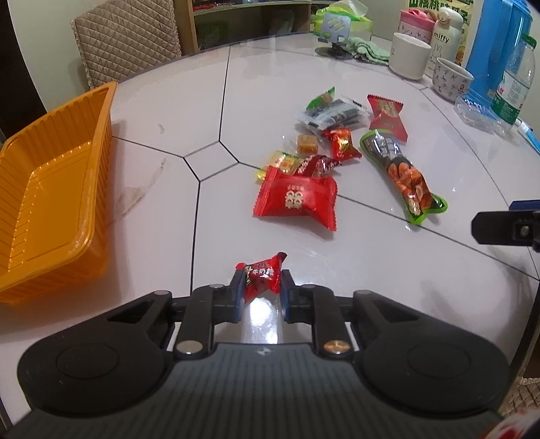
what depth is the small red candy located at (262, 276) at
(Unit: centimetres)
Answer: 15.2
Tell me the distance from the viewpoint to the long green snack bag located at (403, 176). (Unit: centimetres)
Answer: 21.0
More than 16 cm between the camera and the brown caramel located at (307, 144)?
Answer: yes
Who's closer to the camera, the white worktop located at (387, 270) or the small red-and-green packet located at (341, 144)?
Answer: white worktop
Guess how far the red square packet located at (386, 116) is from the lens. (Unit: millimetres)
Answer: 263
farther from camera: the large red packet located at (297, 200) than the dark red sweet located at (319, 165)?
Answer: no
